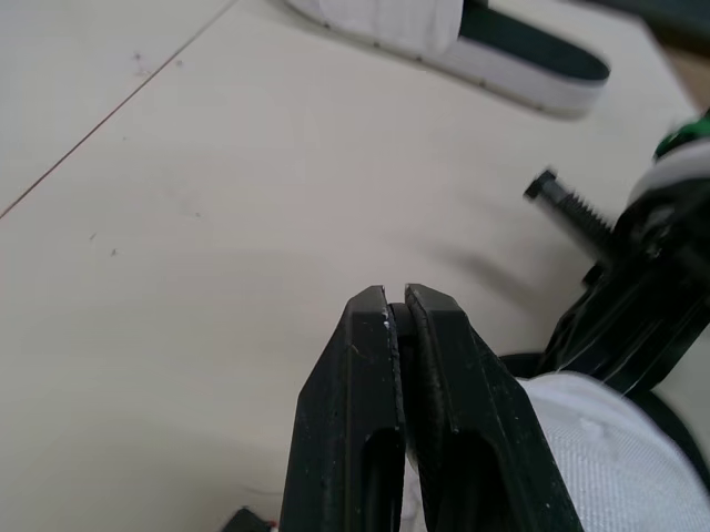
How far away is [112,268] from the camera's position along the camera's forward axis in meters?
0.157

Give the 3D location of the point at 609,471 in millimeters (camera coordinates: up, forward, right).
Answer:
(-45, 95, 55)

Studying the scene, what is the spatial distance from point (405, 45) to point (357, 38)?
0.116 ft

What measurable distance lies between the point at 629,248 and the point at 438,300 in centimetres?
11.2

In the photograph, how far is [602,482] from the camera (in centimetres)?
9.1

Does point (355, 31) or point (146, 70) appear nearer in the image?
point (146, 70)

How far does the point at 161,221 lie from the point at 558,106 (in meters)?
0.271

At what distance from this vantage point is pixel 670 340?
13.6 cm

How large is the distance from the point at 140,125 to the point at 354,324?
189mm

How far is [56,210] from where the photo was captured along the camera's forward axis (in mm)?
169

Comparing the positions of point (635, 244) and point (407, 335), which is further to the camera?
point (635, 244)

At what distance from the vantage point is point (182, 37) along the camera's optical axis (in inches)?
10.69

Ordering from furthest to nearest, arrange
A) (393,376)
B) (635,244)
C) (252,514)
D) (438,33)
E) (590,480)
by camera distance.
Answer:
(438,33)
(635,244)
(252,514)
(590,480)
(393,376)

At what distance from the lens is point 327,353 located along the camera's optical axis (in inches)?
2.82

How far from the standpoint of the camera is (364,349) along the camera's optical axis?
0.226 feet

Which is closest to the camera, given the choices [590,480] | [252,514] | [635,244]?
[590,480]

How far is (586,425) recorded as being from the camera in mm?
104

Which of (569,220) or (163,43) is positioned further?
(163,43)

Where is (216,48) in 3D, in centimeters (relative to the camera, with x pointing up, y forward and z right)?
(13.6, 27.1, -8.8)

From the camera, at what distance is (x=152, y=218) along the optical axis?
6.92 inches

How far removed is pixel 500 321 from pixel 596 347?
0.044 metres

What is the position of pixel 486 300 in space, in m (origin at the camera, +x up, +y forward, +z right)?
(-0.015, 0.183, 0.054)

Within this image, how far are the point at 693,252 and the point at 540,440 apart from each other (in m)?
0.113
